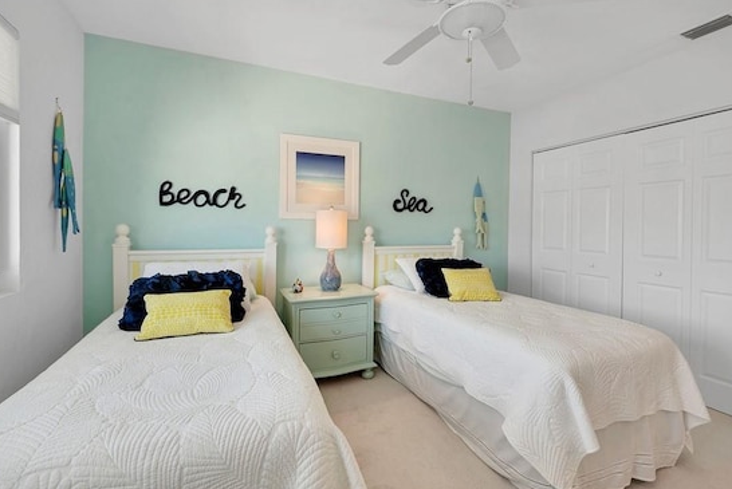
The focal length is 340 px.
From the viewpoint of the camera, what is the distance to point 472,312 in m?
2.21

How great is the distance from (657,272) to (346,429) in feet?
8.34

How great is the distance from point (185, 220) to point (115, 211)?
1.42 ft

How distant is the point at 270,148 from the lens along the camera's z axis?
2.79 metres

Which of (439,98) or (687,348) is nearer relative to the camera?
(687,348)

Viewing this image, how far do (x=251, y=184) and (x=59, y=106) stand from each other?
3.84 ft

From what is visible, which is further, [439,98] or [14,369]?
[439,98]

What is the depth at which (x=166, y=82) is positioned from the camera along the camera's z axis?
98.9 inches

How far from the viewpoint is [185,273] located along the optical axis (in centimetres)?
211

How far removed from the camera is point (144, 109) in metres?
2.46

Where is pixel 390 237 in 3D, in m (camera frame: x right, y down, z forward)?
(0.24, -0.06, 3.26)

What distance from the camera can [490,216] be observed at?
3720 mm

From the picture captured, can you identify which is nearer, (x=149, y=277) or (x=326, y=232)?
(x=149, y=277)

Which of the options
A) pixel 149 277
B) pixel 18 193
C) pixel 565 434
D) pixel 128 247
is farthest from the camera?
pixel 128 247

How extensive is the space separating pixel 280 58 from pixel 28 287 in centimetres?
211

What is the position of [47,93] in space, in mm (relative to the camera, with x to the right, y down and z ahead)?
(-1704, -809, 1878)

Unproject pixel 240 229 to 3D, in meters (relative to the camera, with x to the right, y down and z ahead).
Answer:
(-0.98, -0.11, 2.72)

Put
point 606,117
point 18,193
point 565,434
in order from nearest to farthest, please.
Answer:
1. point 565,434
2. point 18,193
3. point 606,117

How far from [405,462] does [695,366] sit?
7.29 feet

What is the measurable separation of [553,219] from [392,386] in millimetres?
2248

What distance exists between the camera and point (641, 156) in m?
2.68

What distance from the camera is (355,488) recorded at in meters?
0.96

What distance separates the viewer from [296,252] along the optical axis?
2.93 meters
